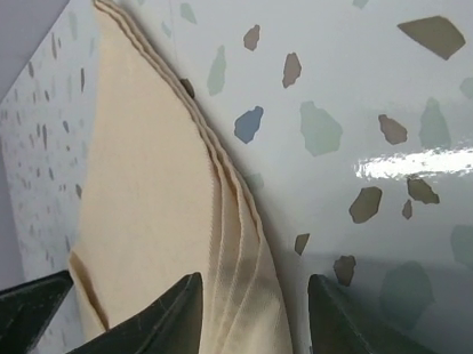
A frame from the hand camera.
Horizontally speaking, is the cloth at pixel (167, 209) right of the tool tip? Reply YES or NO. NO
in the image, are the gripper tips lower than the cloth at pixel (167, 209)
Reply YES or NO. YES
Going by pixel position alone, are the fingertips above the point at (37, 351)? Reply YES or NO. YES
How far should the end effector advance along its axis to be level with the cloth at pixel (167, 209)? 7.3 centimetres
